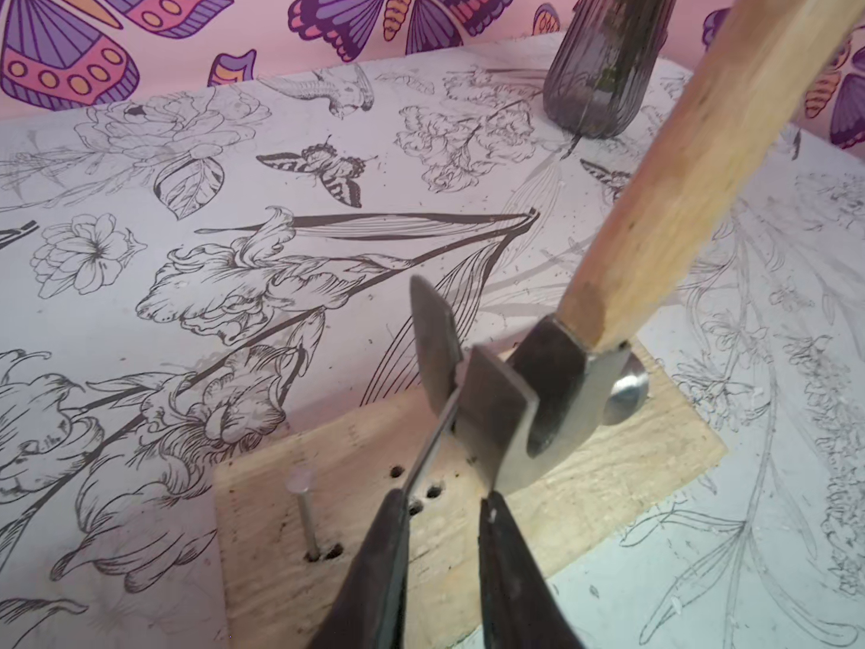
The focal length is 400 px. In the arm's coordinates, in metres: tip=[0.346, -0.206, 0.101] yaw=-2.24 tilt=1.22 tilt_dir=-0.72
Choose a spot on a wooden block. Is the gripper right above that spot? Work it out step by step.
Wooden block: pixel (644, 458)
Going straight down, the gripper lands at: (425, 562)
Offset right in the image ≈ 0.093 m
Offset up in the image ≈ 0.038 m
Image right, in the arm's axes = (cos(yaw), sin(yaw)) = (cos(-2.24), sin(-2.24)) = (-0.620, -0.784)
Image up, in the arm's axes = (-sin(yaw), cos(yaw)) = (0.784, -0.620)
Move = offset right · image right + offset up · image up = 0.093 · (-0.620, -0.784) + 0.038 · (0.784, -0.620) = (-0.028, -0.096) m
Target = tip + move = (0.346, -0.206) + (-0.028, -0.096) = (0.318, -0.302) m
Distance to move = √((-0.028)² + (-0.096)²) = 0.100 m
Lined up (within 0.02 m)? 0.100 ≥ 0.02, so no
